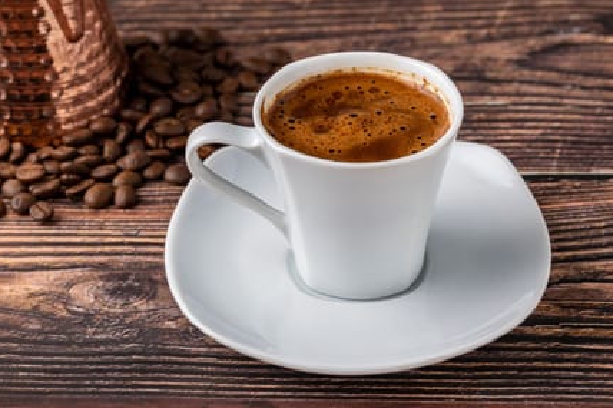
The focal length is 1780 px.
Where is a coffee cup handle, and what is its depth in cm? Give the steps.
Pixel: (222, 182)
Edge pixels: (201, 125), (284, 234)
Span in pixels = sqrt((284 - 201)^2 + (234 - 125)^2) = 137 px
True span ≈ 4.2 cm
Distance from the camera = focal length * true span / span in pixels = 1780 * 4.2 / 137 = 54.6 cm
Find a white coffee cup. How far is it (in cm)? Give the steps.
Pixel: (344, 195)
Edge pixels: (255, 100), (421, 266)
Span in pixels = sqrt((421 - 255)^2 + (266 - 100)^2) = 235 px
True span ≈ 7.2 cm
Distance from the camera = focal length * true span / span in pixels = 1780 * 7.2 / 235 = 54.5 cm
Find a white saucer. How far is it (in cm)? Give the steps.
Pixel: (358, 331)
Edge pixels: (169, 285), (547, 265)
Span in pixels = sqrt((547 - 169)^2 + (285 - 265)^2) = 379 px
True span ≈ 11.8 cm
Distance from the camera = focal length * true span / span in pixels = 1780 * 11.8 / 379 = 55.4 cm
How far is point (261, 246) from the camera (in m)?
0.580
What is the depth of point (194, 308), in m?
0.540
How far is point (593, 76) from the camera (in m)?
0.698
